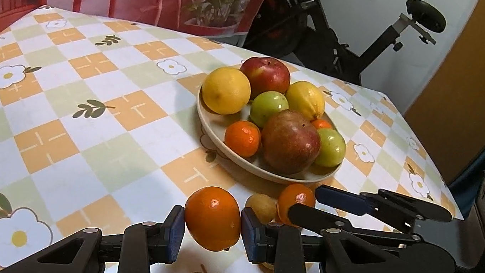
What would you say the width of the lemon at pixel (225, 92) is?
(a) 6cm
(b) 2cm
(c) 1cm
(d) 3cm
a
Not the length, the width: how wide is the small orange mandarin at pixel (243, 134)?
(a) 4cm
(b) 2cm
a
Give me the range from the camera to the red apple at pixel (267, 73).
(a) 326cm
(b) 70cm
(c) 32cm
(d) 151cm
c
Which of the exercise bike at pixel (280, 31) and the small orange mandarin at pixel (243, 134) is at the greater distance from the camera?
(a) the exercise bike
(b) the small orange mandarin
a
